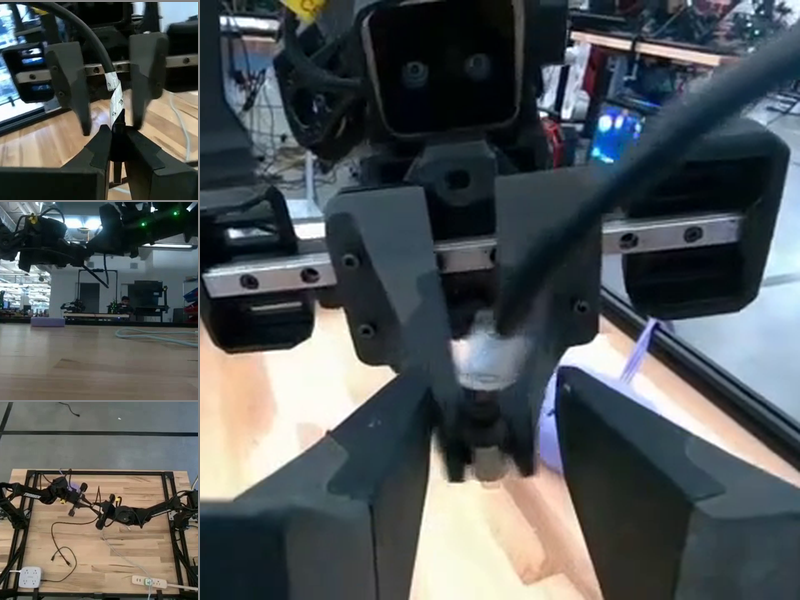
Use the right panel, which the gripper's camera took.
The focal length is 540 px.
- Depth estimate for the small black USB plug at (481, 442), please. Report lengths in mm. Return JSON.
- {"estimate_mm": 105}
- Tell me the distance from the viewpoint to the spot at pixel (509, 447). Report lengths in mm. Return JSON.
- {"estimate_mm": 109}
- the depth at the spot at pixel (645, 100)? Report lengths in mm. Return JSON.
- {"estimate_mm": 3290}
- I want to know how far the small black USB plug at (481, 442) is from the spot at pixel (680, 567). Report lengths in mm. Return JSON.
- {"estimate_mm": 48}
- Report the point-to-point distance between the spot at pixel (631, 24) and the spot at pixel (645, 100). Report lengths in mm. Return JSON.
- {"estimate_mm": 504}
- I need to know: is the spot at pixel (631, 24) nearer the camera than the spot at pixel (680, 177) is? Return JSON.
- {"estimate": false}
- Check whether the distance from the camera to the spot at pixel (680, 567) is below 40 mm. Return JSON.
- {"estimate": false}
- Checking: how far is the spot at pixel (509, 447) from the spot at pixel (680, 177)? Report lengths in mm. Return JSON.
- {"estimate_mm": 111}
